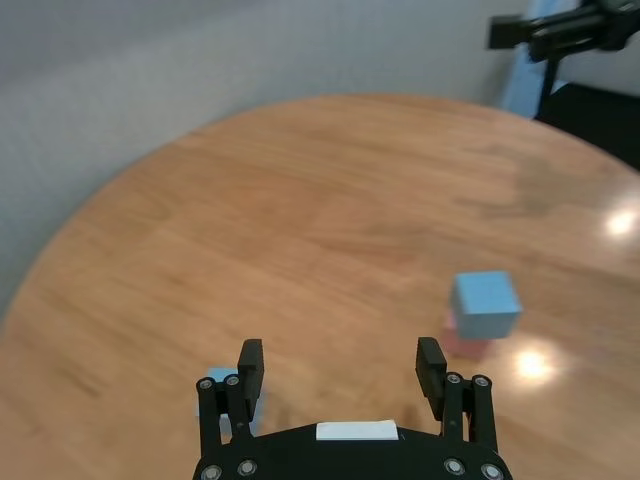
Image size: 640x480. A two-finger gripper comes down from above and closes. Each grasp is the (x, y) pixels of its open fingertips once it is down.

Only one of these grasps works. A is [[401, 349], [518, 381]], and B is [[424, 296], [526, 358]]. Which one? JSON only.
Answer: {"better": "B", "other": "misses"}

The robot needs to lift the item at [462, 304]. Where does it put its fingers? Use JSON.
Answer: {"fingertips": [[435, 318], [517, 325]]}

